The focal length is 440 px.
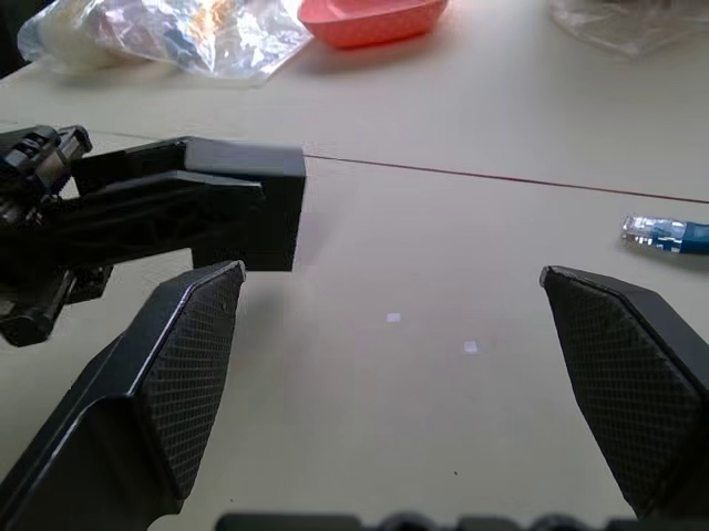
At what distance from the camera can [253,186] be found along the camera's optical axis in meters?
0.15

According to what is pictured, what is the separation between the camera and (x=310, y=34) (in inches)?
16.82

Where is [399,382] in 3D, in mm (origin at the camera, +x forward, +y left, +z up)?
(165, -18, -43)

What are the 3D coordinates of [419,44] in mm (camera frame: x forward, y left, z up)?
(372, -58, 182)

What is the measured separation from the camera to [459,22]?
38.0cm

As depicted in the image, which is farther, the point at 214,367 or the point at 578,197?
the point at 578,197

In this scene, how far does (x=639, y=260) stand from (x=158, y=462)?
18.8 centimetres

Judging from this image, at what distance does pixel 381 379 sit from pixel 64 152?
146 millimetres

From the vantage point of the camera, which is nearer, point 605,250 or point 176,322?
point 176,322

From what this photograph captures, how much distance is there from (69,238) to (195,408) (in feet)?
0.32

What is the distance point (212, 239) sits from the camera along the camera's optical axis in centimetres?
16.1

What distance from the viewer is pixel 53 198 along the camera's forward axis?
0.492 ft

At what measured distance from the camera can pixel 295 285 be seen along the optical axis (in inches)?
7.94

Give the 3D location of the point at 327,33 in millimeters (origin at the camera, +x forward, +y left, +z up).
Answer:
(401, 19, 206)

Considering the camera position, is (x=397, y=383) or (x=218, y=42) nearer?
(x=397, y=383)

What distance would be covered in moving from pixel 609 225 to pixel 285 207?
140mm

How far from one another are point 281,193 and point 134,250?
0.05m

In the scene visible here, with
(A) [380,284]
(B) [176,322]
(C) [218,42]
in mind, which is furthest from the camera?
(C) [218,42]

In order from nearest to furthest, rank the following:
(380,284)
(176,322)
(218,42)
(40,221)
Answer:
(176,322)
(40,221)
(380,284)
(218,42)

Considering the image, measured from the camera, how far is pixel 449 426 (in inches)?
5.82

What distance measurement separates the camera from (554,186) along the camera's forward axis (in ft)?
0.72

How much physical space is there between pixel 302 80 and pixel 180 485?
1.172ft

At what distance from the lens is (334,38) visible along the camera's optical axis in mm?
402
